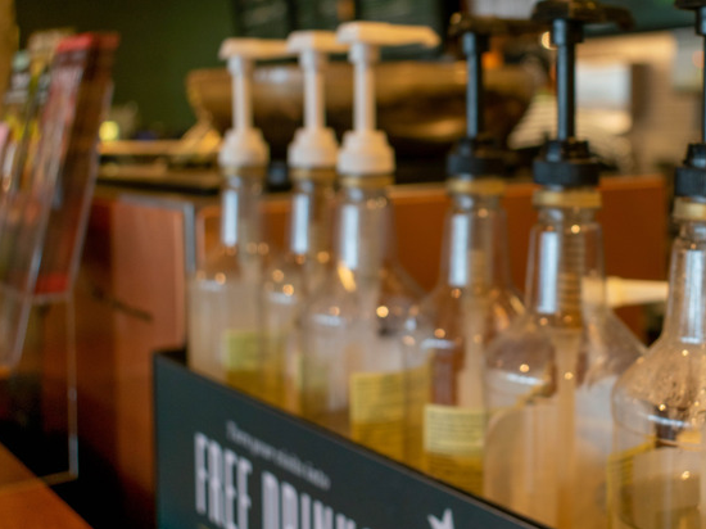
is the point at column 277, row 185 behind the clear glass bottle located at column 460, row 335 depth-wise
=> Yes.
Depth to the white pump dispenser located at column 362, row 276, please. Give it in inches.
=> Close to 42.2 inches.
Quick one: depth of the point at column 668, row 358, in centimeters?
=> Roughly 83.6 centimeters.
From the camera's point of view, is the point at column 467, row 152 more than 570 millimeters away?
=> Yes.
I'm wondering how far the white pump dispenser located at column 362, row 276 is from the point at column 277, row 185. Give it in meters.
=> My estimate is 0.343 meters.
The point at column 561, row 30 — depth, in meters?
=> Roughly 0.891 meters.
